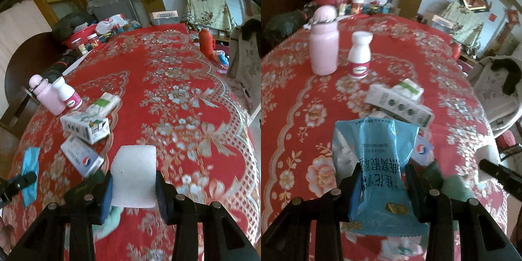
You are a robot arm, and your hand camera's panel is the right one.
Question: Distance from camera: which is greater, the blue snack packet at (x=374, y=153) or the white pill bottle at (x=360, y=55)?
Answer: The white pill bottle, by depth.

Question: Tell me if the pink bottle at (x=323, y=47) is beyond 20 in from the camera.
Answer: No

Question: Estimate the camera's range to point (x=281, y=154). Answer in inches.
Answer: Approximately 6.4 in.

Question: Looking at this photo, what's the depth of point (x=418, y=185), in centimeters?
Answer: 8.5 cm.

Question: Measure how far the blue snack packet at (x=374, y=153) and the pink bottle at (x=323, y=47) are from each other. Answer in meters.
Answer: Best guess: 0.250 m.

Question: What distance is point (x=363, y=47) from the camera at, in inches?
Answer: I'd say 9.3 in.

